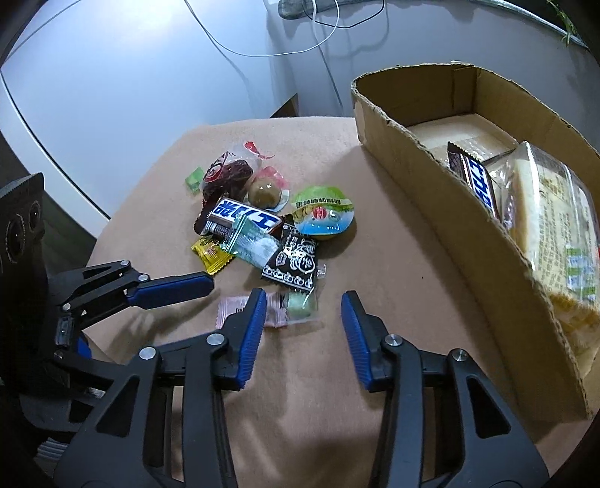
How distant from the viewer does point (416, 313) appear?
0.109m

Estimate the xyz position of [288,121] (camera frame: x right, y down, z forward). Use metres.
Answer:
(-0.016, -0.139, 0.254)

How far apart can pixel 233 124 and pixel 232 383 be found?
0.326m

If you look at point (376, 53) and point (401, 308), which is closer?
point (401, 308)

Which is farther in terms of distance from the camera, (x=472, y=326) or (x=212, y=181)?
(x=212, y=181)

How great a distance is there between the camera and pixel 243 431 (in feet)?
0.306

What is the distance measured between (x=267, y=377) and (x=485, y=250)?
4.91 inches

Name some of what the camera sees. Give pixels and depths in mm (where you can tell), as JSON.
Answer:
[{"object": "cardboard box", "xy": [443, 210], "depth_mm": 99}, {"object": "pink candy", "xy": [233, 310]}, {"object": "green jelly cup", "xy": [324, 214], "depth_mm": 139}, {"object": "black packet", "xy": [294, 261], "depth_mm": 131}, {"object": "large cracker pack", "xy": [563, 225]}, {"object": "small green candy", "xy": [300, 306], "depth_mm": 118}]

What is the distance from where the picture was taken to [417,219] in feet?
0.456

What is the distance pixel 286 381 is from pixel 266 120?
0.935 ft

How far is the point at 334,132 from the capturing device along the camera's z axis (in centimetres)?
21.6

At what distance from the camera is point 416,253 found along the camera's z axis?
0.417 ft

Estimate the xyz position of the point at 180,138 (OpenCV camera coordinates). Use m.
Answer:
(-0.219, -0.177, 0.350)

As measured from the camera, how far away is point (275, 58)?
1.648 ft

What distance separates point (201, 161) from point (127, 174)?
0.166 metres

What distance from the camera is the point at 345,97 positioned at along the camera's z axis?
1.893 ft

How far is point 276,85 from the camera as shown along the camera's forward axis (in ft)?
1.801
